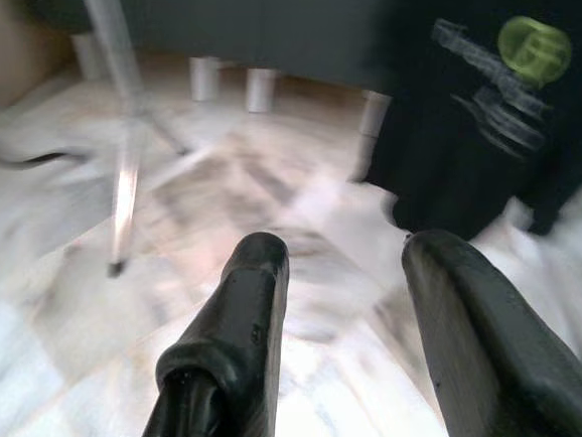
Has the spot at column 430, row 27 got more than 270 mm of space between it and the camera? yes
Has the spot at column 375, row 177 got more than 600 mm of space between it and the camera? yes
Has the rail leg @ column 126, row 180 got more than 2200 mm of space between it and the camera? no
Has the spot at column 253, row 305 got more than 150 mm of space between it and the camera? no
